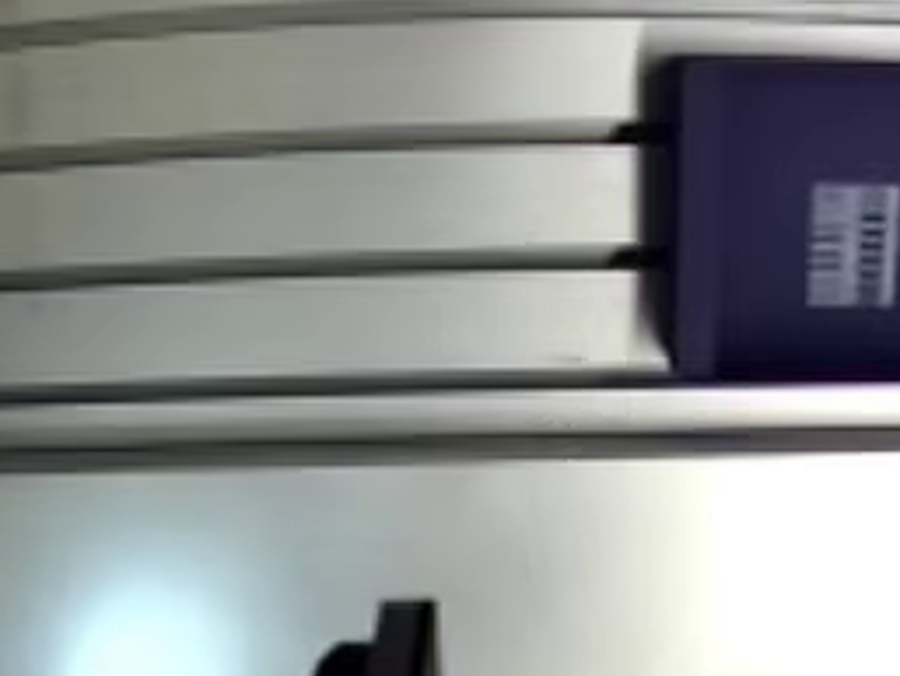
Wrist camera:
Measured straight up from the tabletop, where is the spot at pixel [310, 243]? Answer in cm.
0.0cm
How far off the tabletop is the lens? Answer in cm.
51.9cm
